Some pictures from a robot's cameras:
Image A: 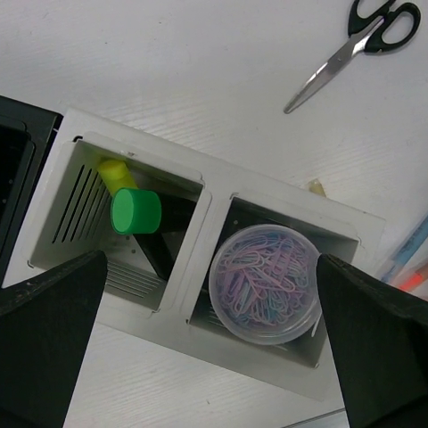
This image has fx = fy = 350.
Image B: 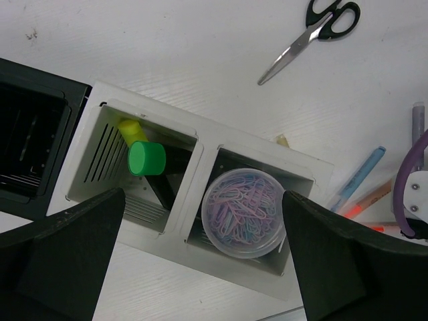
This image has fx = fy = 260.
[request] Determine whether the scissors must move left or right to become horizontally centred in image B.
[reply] Left.
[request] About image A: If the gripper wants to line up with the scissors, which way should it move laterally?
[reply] Right.
